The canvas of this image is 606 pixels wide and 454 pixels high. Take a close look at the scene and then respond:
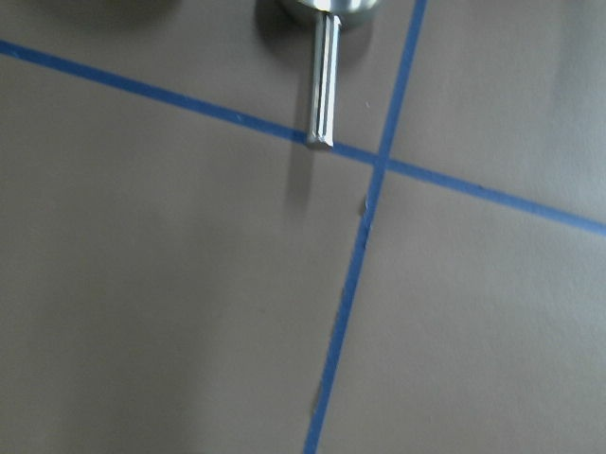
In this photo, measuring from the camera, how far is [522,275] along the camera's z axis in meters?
0.368

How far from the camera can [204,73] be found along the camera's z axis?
0.342 meters

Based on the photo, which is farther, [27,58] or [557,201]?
[557,201]

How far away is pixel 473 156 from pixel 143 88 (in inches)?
10.73

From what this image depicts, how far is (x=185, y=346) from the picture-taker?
1.075ft

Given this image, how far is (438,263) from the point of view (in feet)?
1.177

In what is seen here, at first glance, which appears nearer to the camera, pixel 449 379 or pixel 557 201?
pixel 449 379

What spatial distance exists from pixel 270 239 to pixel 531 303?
0.741 feet

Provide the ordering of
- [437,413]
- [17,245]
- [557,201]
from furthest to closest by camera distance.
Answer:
[557,201] → [437,413] → [17,245]

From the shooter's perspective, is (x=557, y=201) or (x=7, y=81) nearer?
(x=7, y=81)

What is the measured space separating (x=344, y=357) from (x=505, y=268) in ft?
0.507

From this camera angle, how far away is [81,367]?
317 mm

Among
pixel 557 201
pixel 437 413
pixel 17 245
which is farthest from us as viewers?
pixel 557 201

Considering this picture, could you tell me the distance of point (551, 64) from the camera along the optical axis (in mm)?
383

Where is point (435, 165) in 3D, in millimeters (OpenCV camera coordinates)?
(109, -50, 364)

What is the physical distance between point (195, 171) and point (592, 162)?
341 millimetres

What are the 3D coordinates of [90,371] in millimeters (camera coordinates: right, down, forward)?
(-155, 106, 317)

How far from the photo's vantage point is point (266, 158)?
1.132 ft

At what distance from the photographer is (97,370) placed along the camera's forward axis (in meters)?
0.318

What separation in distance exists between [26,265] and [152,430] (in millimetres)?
152

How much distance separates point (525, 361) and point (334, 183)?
218 millimetres

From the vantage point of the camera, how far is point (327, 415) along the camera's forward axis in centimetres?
33.9

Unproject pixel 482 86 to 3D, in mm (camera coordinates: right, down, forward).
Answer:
(152, -119, 374)
